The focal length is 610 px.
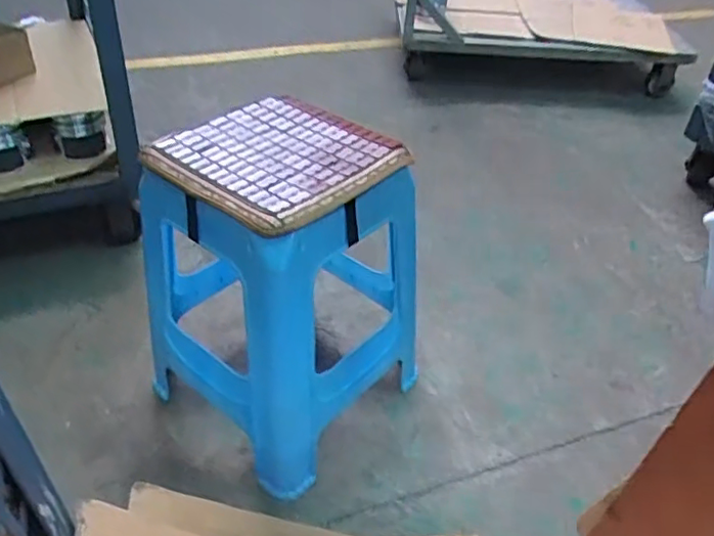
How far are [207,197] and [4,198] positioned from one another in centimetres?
63.0

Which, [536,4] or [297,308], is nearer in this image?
[297,308]

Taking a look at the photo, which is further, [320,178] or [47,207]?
[47,207]

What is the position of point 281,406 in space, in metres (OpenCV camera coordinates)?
(-0.105, 0.193, 0.846)

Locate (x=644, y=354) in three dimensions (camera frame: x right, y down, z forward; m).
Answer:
(0.562, 0.169, 1.187)

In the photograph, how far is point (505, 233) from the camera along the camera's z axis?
1532 millimetres

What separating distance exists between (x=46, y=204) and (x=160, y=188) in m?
0.535

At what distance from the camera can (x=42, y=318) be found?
44.17 inches

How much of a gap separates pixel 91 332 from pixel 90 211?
26.0cm

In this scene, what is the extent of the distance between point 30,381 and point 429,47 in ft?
4.558

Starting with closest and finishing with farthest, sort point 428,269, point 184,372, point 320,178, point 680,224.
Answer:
point 320,178
point 184,372
point 428,269
point 680,224

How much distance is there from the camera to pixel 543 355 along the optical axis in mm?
1168

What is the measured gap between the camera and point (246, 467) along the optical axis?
0.956 meters

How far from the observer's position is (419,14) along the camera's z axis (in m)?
1.779

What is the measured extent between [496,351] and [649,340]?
0.318 metres

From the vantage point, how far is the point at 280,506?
3.010ft

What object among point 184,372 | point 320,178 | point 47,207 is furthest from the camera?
point 47,207

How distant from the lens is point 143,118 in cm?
174.6

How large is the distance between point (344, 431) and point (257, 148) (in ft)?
1.585

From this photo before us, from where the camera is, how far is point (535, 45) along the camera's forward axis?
1.843m

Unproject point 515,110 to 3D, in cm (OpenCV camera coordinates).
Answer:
(48.8, -48.4, 187.5)

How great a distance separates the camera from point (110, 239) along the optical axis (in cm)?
128.7

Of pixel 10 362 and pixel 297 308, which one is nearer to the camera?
pixel 297 308
